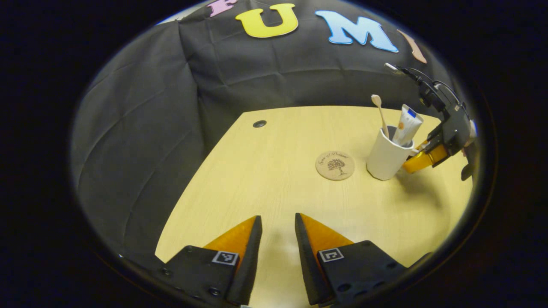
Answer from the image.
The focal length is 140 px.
Let me know the depth of the spot at pixel (323, 207). Answer in a sentence.
Answer: From the lens, the spot at pixel (323, 207) is about 8.9 in away.
How far from the camera would you say the coaster at (335, 165) is? Answer in a sentence.
Answer: By my estimate, the coaster at (335, 165) is 11.6 in from the camera.
Work out which of the cup at (385, 155) and the worktop at (266, 188) is closer to the camera. Answer in a sentence.
Answer: Of the cup at (385, 155) and the worktop at (266, 188), the camera is closer to the cup.
What's the camera depth reading for the spot at pixel (173, 116)? Answer in a sentence.
Answer: The depth of the spot at pixel (173, 116) is 19.5 in.
Can you measure the coaster at (335, 165) to the spot at pixel (173, 116)? Answer in a sentence.
Answer: Measured in 3D, the distance from the coaster at (335, 165) to the spot at pixel (173, 116) is 27.5 in.
